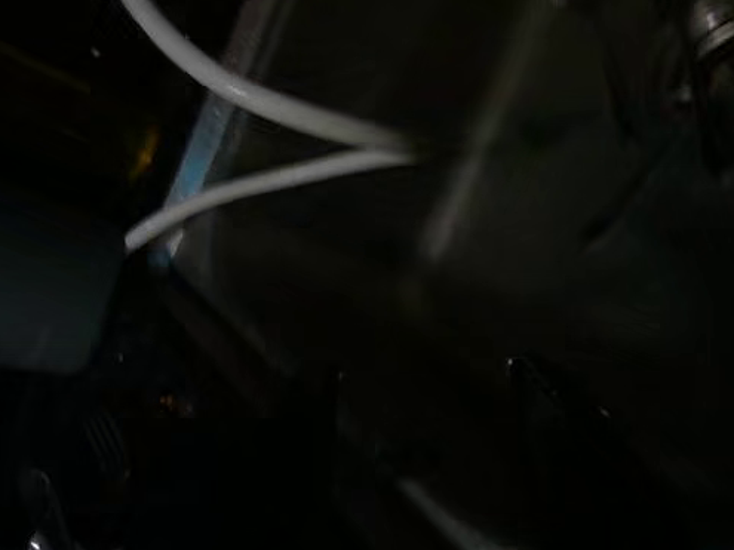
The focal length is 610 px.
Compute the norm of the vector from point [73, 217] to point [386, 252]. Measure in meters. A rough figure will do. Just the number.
0.21
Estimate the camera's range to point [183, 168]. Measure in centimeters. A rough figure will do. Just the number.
39
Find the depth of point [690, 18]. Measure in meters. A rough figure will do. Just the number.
0.37
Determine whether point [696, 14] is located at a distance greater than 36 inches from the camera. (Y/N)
N
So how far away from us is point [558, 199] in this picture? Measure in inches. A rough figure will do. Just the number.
16
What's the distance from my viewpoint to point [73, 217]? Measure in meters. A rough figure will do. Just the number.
0.37
